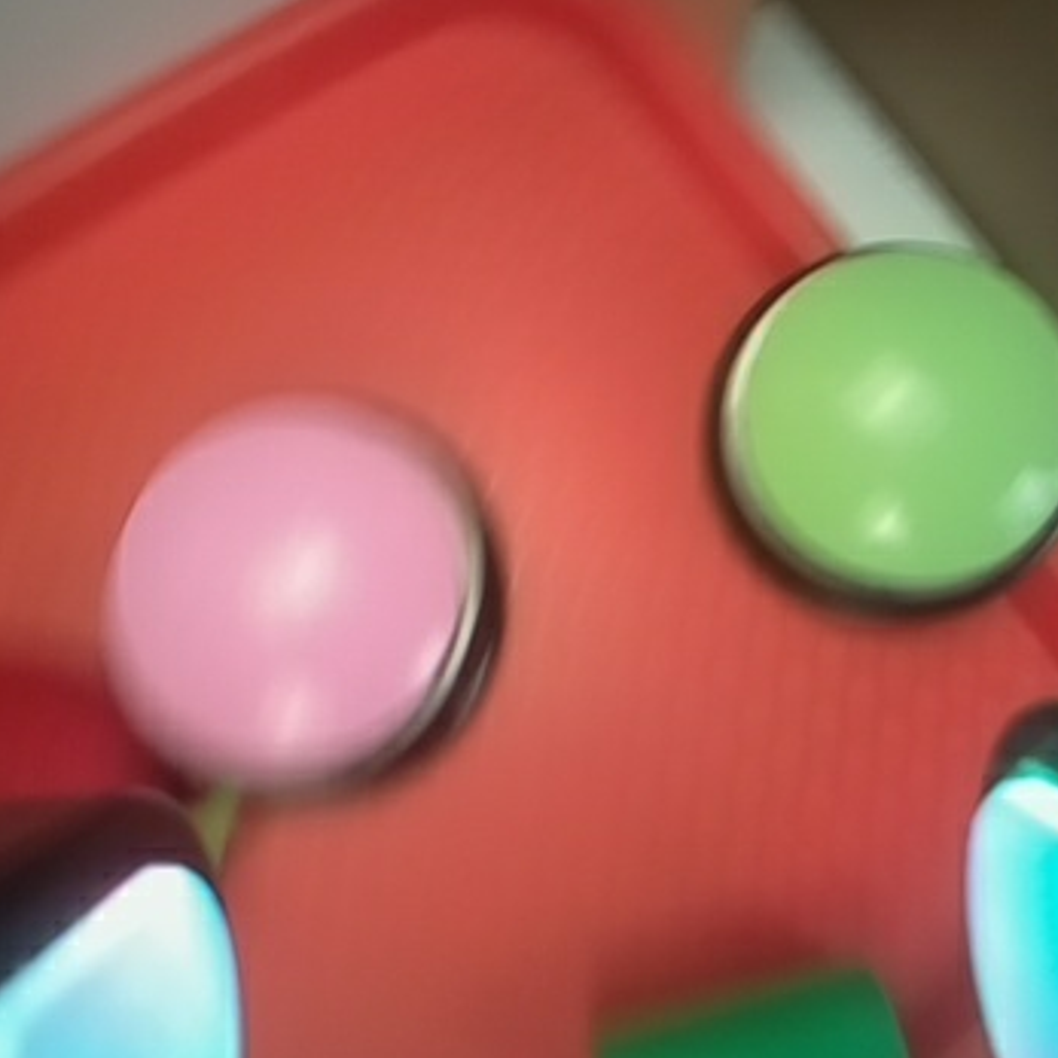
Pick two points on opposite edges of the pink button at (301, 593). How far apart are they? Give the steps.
Actual size ~ 7.5 cm
Opposite edges: (111, 593), (480, 593)
Size in pixels = 480 - 111 = 369 px
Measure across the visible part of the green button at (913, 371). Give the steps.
Actual size ~ 7.7 cm
Opposite edges: (877, 595), (934, 249)
Size in pixels = sqrt((934 - 877)**2 + (595 - 249)**2) = 351 px
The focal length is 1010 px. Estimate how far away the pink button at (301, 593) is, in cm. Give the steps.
Depth = focal length * actual size / size in pixels = 1010 * 7.5 / 369 = 20.5 cm
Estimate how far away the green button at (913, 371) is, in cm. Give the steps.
Depth = focal length * actual size / size in pixels = 1010 * 7.7 / 351 = 22.2 cm
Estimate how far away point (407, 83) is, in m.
0.273
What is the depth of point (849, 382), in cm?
21.4
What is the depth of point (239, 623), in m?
0.200
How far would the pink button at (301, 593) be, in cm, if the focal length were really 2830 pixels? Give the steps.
Depth = focal length * actual size / size in pixels = 2830 * 7.5 / 369 = 57.5 cm
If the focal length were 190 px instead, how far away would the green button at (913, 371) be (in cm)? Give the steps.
Depth = focal length * actual size / size in pixels = 190 * 7.7 / 351 = 4.2 cm
